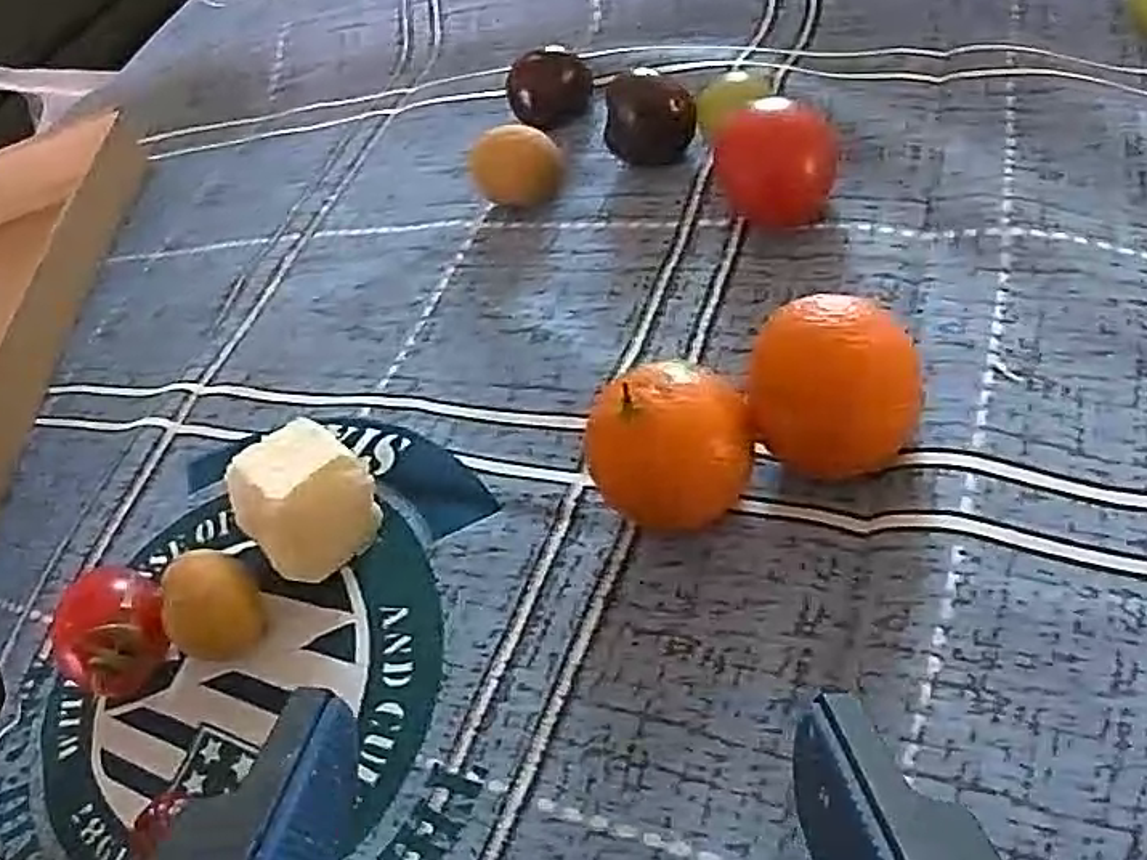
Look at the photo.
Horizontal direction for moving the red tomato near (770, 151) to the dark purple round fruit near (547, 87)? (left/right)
left

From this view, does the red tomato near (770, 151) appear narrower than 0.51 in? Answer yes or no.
no

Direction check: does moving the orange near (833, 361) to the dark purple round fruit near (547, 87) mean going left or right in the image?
left

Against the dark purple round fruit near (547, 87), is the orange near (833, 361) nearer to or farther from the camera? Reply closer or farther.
closer

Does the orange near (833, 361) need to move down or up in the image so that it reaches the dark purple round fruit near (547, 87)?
up

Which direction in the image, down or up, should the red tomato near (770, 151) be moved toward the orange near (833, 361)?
down

